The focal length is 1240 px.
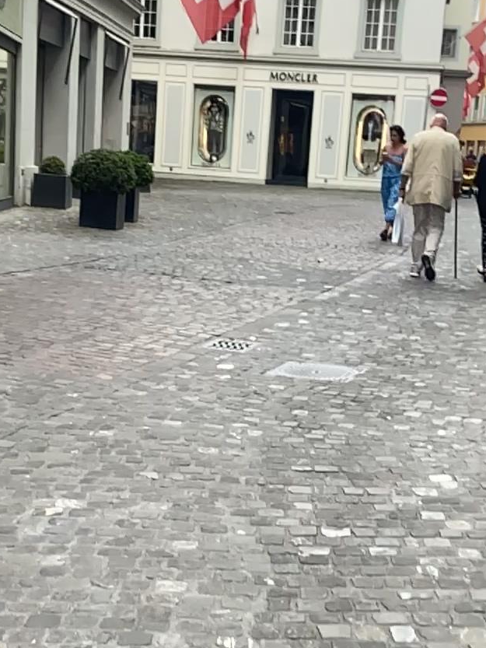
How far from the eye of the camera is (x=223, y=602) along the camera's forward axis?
3685 millimetres

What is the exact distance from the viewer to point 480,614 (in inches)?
144

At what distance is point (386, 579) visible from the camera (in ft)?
12.9

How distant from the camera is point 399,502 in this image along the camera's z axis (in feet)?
15.6
